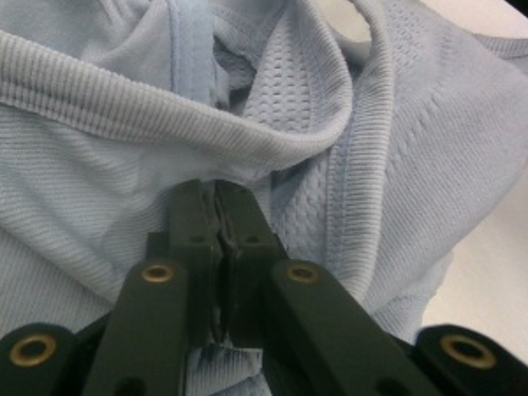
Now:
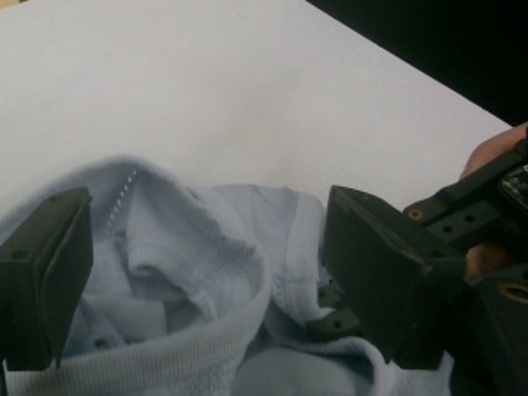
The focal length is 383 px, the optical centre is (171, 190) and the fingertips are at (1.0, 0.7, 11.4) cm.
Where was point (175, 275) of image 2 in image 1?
[233, 41]
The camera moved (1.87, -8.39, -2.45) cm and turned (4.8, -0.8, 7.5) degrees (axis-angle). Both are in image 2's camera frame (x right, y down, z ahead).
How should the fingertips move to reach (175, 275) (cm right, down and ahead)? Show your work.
In image 1: (233, 41)
Lens distortion: small
With the camera's turn undone = (233, 41) rotated by (-4.8, 0.8, -7.5) degrees = (219, 70)
Shift in y = 70 - 275 = -205 px
Pixels from centre = 70 - 190 = -120 px
Depth = (focal length * move down - pixels from centre * move ahead) / shift = (383 * (-8.39) - (-120) * (-2.45)) / (-205) = (-3213.37 - 294) / (-205) = -3507.37 / (-205) = 17.1 cm
Right of the camera = (x - centre x) * depth / focal length = (175 - 171) * 17.1 / 383 = 0.2 cm
Down from the camera = (y - centre y) * depth / focal length = (275 - 190) * 17.1 / 383 = 3.8 cm
Offset = (right, down, depth) - fingertips = (0.2, 3.8, 17.1) - (1.0, 0.7, 11.4) = (-0.8, 3.1, 5.7) cm
Between the fingers? no
